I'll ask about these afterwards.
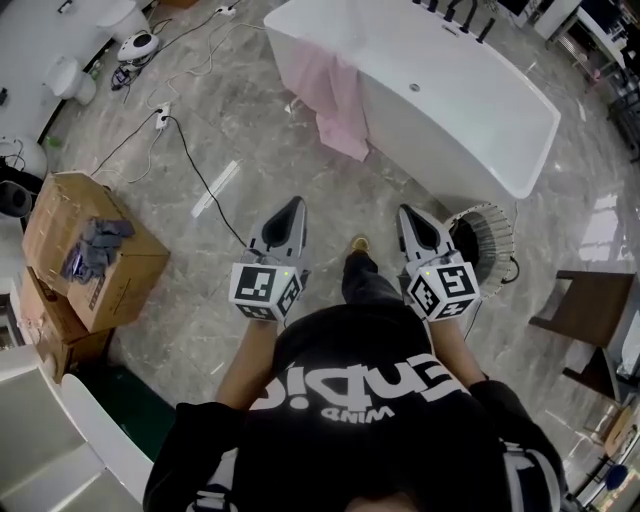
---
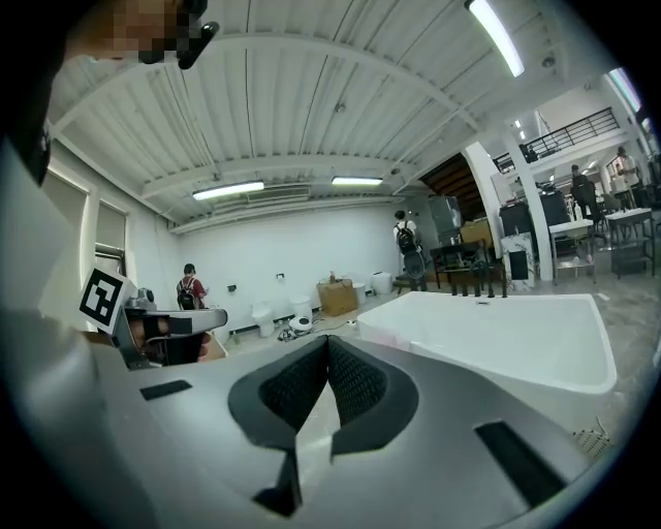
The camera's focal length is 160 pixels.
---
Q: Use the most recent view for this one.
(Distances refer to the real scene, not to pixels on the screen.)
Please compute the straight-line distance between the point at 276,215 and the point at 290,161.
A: 5.4 ft.
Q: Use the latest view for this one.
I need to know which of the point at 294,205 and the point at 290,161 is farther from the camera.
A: The point at 294,205.
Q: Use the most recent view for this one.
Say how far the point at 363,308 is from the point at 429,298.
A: 6.7 ft.
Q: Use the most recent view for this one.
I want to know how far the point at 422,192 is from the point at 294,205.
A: 13.2 ft.
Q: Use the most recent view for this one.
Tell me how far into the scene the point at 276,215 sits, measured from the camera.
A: 11.8 ft.
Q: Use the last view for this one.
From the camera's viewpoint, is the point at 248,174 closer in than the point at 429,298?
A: Nope.
